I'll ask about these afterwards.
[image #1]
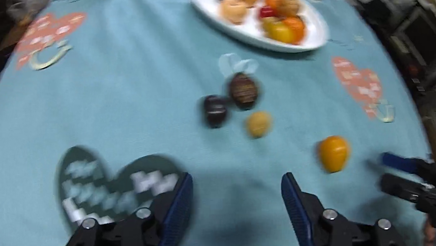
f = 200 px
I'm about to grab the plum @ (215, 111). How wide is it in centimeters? roughly 2.2 cm
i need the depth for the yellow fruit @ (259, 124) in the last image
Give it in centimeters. It's about 19.4 cm away.
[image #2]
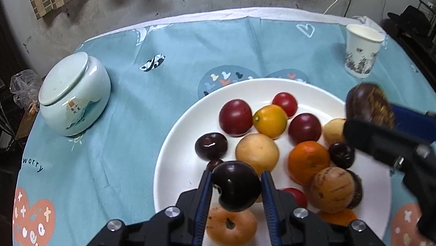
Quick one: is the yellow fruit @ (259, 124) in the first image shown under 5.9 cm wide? Yep.
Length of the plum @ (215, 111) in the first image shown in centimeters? Around 3.2 cm long.
